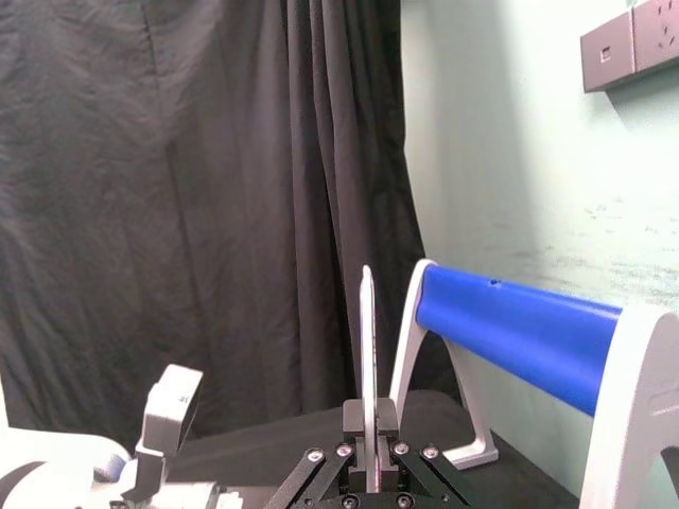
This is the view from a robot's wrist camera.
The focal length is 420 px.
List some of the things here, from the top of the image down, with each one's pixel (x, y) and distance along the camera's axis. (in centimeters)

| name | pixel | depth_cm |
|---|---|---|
| wall socket | [608, 50] | 59.3 |
| black curtain | [209, 186] | 116.2 |
| blue and white rack | [617, 367] | 23.4 |

